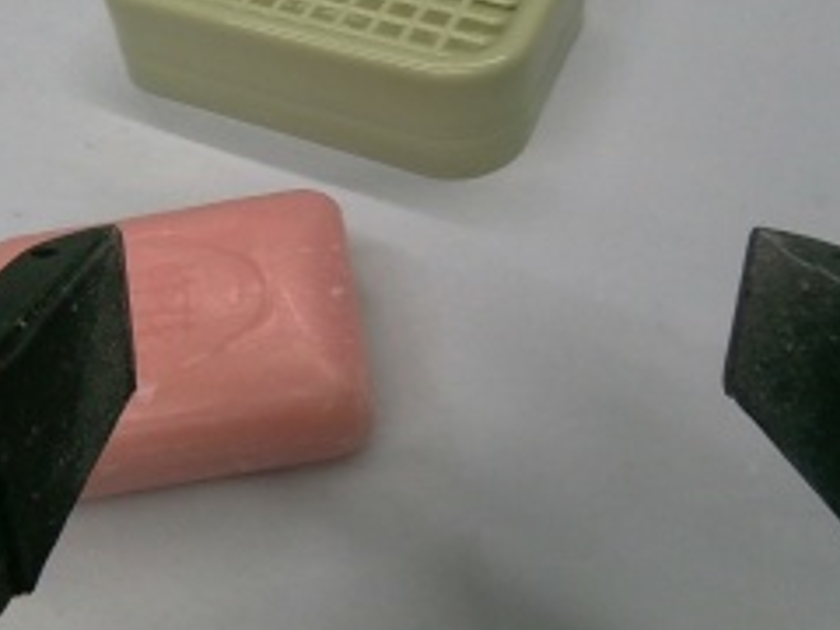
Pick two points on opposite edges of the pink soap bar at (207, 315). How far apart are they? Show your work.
Physical size ~ 5.2 cm
Opposite edges: (191, 211), (232, 473)
Size in pixels = sqrt((232 - 191)**2 + (473 - 211)**2) = 265 px
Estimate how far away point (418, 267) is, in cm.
17.7
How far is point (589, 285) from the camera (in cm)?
17.1
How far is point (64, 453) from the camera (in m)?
0.078
